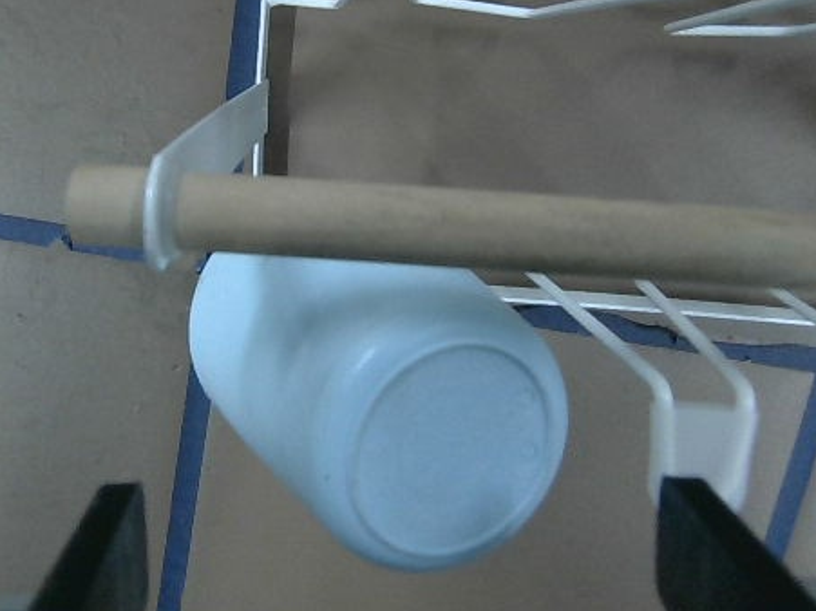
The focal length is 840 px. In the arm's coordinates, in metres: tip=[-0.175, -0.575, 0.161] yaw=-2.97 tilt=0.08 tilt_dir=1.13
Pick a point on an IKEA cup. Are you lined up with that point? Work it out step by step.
IKEA cup: at (386, 432)
Where the gripper would land: (398, 505)
Error right in the image ≈ -0.002 m
Error up in the image ≈ 0.016 m
Image right, in the arm's axes = (cos(yaw), sin(yaw)) = (cos(-2.97), sin(-2.97)) = (-0.985, -0.171)
Image up, in the arm's axes = (-sin(yaw), cos(yaw)) = (0.171, -0.985)
Move = error right × image right + error up × image up = -0.002 × (-0.985, -0.171) + 0.016 × (0.171, -0.985) = (0.005, -0.015) m
Target = tip + move = (-0.175, -0.575) + (0.005, -0.015) = (-0.170, -0.590) m
Distance to move = √(0.005² + (-0.015)²) = 0.016 m
Lined up (within 0.02 m)? 0.016 < 0.02, so yes
